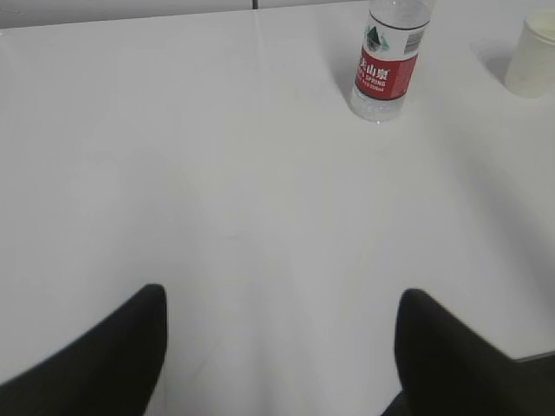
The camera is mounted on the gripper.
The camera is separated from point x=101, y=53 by 570 mm.
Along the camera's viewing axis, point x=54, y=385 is 72 mm out.
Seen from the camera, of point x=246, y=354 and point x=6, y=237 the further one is point x=6, y=237.
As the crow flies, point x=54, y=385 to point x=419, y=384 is 79 mm.
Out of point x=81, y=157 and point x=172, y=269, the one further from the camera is point x=81, y=157.
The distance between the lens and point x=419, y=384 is 103 mm.
